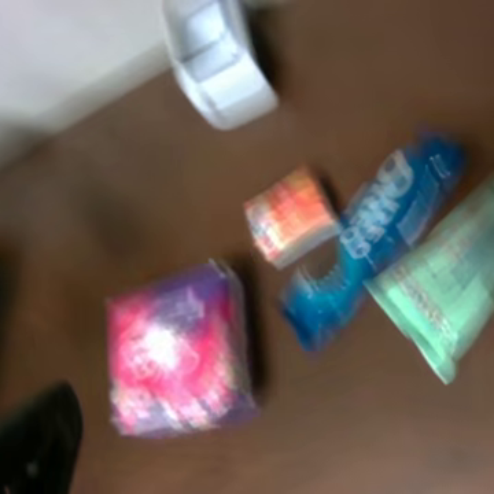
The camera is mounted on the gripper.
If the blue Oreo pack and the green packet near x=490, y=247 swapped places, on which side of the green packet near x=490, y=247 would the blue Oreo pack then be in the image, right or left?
Right
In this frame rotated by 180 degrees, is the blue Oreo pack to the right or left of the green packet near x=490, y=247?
Right
